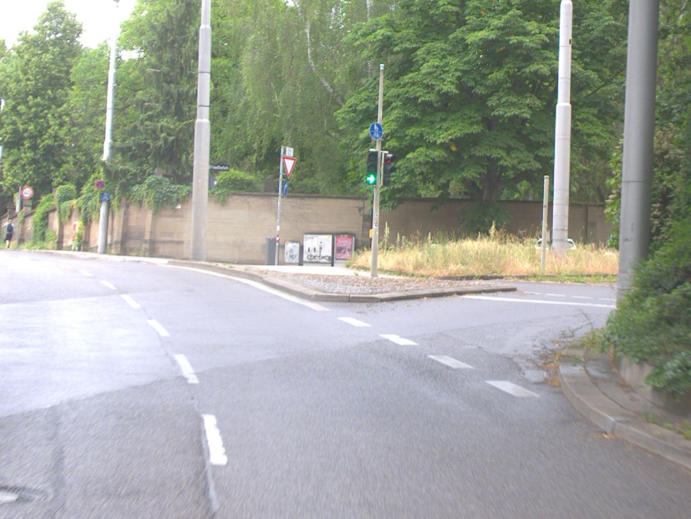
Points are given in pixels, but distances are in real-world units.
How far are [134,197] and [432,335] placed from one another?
48.4 metres

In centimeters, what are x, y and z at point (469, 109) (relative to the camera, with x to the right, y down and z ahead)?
(438, -525, 6058)

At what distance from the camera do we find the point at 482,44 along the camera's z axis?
61.1 m

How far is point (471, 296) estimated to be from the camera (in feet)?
104

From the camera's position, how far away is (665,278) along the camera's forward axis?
1999 centimetres

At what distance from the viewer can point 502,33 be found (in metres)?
59.4

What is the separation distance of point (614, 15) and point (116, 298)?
3622 centimetres

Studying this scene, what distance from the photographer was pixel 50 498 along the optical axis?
10.1 metres

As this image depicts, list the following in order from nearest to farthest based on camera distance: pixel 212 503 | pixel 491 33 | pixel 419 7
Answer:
pixel 212 503
pixel 491 33
pixel 419 7

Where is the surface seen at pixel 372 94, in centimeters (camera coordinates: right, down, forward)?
(99, -608, 6338)

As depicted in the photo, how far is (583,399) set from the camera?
16.5m

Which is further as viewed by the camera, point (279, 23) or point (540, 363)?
point (279, 23)

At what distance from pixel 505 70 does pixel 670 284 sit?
40394mm

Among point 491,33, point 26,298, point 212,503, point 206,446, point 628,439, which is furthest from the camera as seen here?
point 491,33

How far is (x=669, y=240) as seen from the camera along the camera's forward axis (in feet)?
79.8

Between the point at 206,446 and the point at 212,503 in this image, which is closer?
the point at 212,503

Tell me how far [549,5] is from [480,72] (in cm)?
364

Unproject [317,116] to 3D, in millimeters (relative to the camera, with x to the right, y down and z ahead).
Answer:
(-1112, -5687, 68493)

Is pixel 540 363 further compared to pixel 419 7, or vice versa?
pixel 419 7

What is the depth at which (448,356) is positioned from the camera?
20694 millimetres

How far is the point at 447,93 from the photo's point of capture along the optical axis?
6357cm

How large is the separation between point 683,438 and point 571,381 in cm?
526

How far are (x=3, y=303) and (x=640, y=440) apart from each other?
593 inches
